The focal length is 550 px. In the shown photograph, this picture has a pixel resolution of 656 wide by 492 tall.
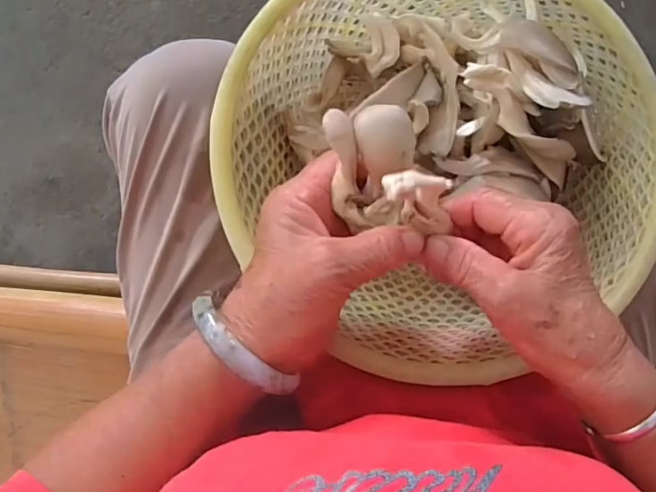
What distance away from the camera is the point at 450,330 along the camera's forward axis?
372mm

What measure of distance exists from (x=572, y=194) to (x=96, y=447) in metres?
0.37

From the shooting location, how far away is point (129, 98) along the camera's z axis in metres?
0.35

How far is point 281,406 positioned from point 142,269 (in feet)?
0.44

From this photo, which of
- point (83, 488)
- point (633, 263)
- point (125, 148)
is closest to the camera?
point (83, 488)

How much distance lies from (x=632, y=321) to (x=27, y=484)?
402 millimetres

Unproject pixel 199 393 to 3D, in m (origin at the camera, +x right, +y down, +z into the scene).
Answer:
(-0.066, 0.074, 0.268)

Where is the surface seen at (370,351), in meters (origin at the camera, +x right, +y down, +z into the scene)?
(0.026, 0.064, 0.331)

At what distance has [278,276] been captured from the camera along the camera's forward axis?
26.3 centimetres

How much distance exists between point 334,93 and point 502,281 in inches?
8.16

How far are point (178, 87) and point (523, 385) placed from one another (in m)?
0.29

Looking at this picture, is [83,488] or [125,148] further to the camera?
[125,148]

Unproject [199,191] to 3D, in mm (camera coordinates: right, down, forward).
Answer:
(-80, -36, 338)

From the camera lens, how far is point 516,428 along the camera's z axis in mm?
313

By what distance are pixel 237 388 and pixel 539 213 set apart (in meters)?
0.18

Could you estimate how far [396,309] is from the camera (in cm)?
39.2

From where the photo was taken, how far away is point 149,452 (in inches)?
10.24

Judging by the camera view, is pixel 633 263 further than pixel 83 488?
Yes

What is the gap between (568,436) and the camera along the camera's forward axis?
31.7 cm

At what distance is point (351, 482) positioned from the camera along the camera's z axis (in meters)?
0.20

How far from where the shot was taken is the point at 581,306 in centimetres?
24.5

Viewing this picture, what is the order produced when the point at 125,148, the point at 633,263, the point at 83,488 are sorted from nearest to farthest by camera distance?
the point at 83,488, the point at 633,263, the point at 125,148
